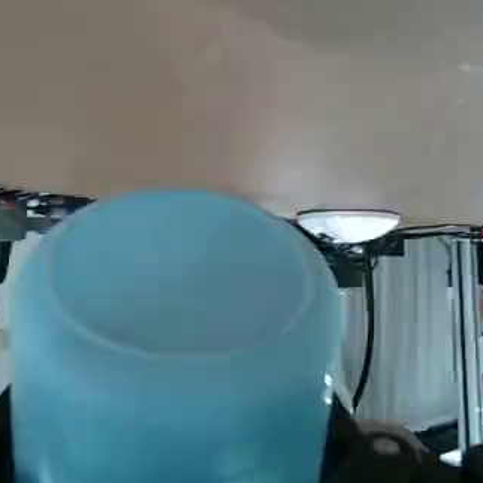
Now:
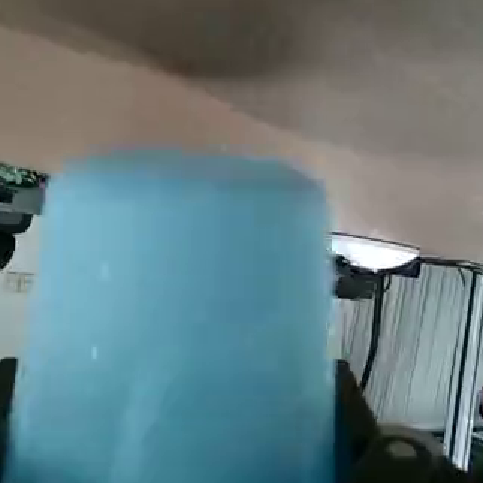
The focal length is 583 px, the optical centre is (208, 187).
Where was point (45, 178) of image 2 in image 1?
[8, 194]
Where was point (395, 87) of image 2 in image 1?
out of view
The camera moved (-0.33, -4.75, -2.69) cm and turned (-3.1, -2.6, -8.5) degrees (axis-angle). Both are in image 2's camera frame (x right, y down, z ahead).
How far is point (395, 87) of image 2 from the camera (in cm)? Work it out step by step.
Same point in image 1: out of view, so can't triangulate
Estimated depth ≈ 12.5 cm
